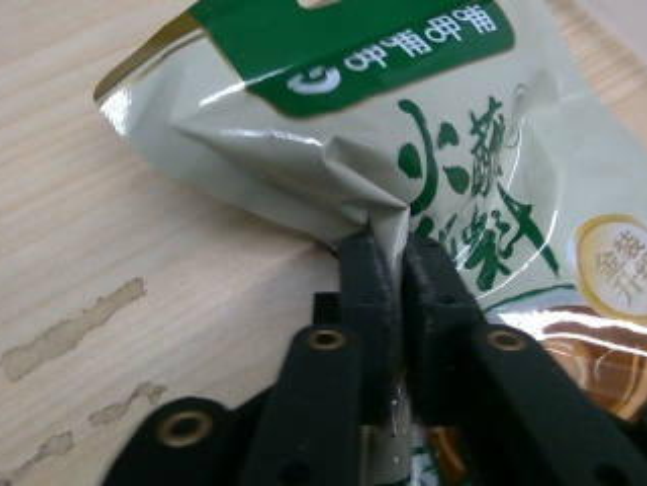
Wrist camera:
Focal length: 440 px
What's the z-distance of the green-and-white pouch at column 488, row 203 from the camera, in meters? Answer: 0.097 meters
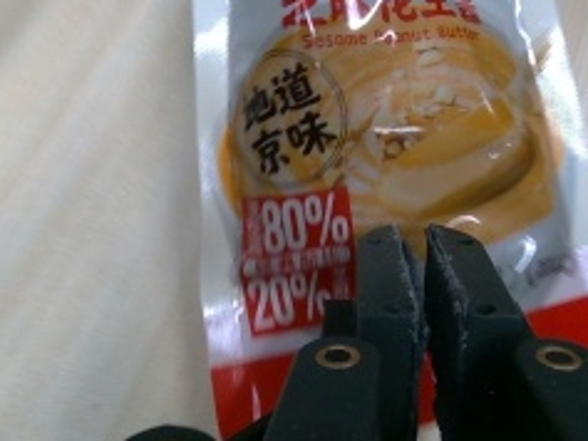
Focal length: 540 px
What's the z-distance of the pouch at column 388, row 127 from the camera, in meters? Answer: 0.102 meters
